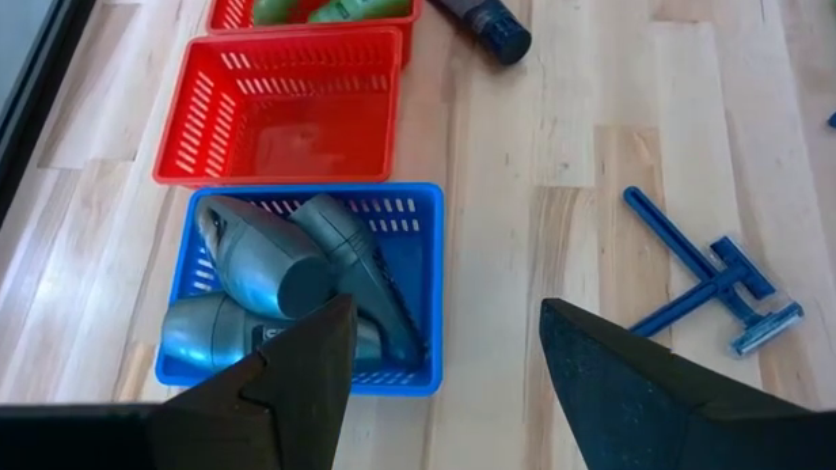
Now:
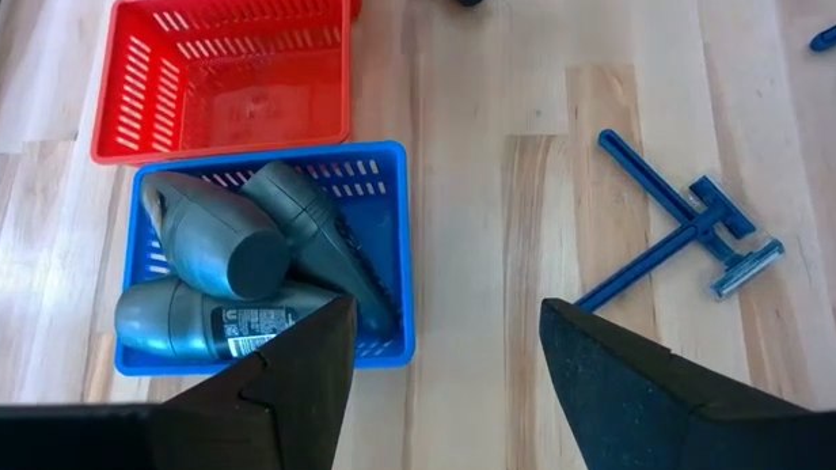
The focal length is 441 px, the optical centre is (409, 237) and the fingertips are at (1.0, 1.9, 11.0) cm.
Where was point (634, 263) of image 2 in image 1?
[655, 315]
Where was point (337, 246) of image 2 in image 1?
[373, 277]
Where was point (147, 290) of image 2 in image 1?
[193, 304]
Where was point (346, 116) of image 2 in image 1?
[389, 157]
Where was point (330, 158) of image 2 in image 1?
[371, 194]
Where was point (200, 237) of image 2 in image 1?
[254, 258]
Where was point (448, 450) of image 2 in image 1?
out of view
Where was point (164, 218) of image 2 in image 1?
[221, 238]
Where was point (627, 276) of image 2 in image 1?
[648, 327]
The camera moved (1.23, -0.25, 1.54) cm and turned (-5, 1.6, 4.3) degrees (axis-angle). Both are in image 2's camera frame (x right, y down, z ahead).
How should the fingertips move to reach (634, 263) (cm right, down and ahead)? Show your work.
Same point in image 1: (655, 315)
Lens distortion: small
Corrected for the turn = (655, 315) rotated by (5, -1.6, -4.3) degrees = (640, 257)
Parallax in x = 640 - 634 = 6 px, too small to triangulate
Depth ≈ 27.0 cm
Right of the camera = (x - centre x) · depth / focal length = (634 - 409) · 27.0 / 441 = 13.8 cm
Down from the camera = (y - centre y) · depth / focal length = (263 - 237) · 27.0 / 441 = 1.6 cm
From the fingertips = (right, down, depth) - fingertips = (13.8, 1.6, 27.0) - (1.0, 1.9, 11.0) = (12.8, -0.3, 16.0) cm
Is that point where the fingertips would close? no
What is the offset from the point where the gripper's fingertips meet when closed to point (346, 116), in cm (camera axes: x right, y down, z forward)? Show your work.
Same point in image 1: (389, 157)
Lens distortion: small
Corrected for the turn = (389, 157) rotated by (5, -1.6, -4.3) degrees = (369, 119)
Parallax in x = 369 - 346 = 23 px
Pixels from centre = 369 - 409 = -40 px
Depth = (focal length · move right - pixels from centre · move ahead) / parallax = (441 · 1.23 - (-40) · 1.54) / 23 = (542.43 - (-61.6)) / 23 = 604.03 / 23 = 26.3 cm
Right of the camera = (x - centre x) · depth / focal length = (346 - 409) · 26.3 / 441 = -3.8 cm
Down from the camera = (y - centre y) · depth / focal length = (116 - 237) · 26.3 / 441 = -7.2 cm
From the fingertips = (right, down, depth) - fingertips = (-3.8, -7.2, 26.3) - (1.0, 1.9, 11.0) = (-4.8, -9.1, 15.3) cm
Is that point where the fingertips would close? no
